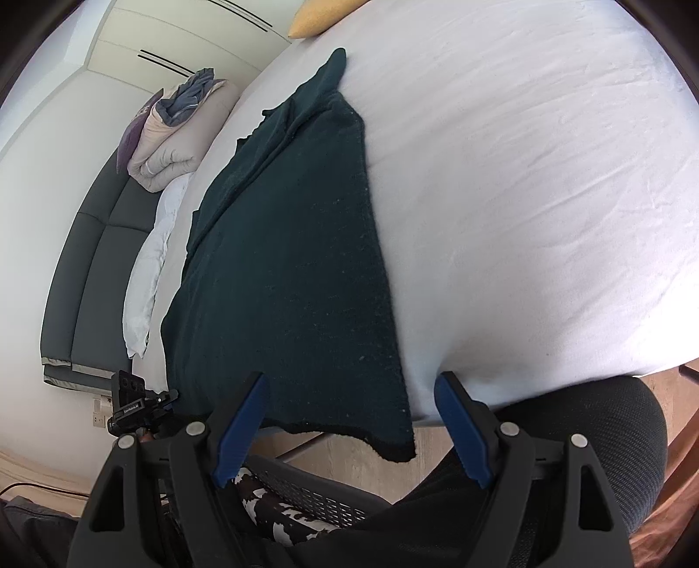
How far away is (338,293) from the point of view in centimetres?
15.9

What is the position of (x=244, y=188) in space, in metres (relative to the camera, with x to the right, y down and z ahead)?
(-0.144, -0.154, 0.324)

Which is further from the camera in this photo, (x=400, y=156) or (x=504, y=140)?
(x=400, y=156)

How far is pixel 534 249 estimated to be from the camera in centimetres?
9.0

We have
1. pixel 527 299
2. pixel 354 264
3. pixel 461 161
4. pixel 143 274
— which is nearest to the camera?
pixel 527 299

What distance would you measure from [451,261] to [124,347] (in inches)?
63.39

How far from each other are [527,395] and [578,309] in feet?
0.130

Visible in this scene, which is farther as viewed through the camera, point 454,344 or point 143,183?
point 143,183

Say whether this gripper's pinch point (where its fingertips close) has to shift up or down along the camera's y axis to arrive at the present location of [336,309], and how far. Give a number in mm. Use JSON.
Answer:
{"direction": "up", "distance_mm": 31}

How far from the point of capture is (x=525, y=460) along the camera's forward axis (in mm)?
52

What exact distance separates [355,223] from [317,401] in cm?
11.2

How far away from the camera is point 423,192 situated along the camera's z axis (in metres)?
0.136

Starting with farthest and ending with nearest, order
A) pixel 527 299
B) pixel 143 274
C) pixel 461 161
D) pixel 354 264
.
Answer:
1. pixel 143 274
2. pixel 354 264
3. pixel 461 161
4. pixel 527 299

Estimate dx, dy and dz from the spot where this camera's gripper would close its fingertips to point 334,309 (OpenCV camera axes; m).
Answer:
(-0.010, -0.031, 0.029)

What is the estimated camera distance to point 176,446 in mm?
64

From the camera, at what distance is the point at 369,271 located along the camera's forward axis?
0.482 ft

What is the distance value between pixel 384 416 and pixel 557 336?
8.9cm

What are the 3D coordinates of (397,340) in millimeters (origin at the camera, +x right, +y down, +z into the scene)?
(23, 19, 128)

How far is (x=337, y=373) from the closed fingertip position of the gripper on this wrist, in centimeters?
2.1

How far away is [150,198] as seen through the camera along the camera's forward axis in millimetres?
1254

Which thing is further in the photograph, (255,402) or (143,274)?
(143,274)

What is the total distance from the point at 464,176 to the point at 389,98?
0.124m

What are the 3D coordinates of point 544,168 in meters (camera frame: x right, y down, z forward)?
(0.091, -0.062, 0.089)

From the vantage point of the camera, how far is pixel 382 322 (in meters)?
0.135

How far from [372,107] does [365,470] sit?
31.42 inches

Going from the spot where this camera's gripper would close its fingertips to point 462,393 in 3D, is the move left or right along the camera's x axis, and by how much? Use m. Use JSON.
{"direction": "right", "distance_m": 0.040}

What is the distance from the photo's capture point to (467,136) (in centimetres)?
12.3
